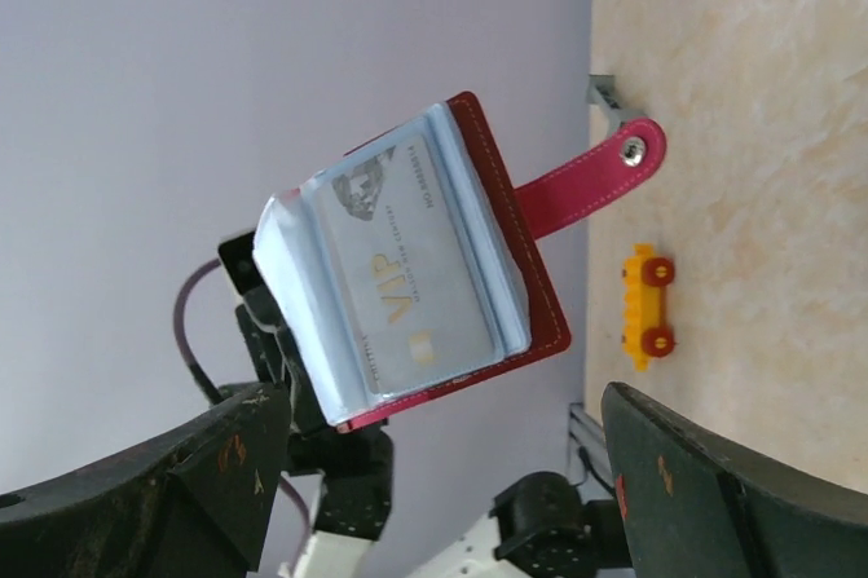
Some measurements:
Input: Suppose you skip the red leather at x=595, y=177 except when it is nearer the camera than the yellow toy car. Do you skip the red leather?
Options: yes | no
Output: no
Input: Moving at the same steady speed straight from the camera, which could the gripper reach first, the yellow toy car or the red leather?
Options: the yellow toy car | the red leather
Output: the red leather
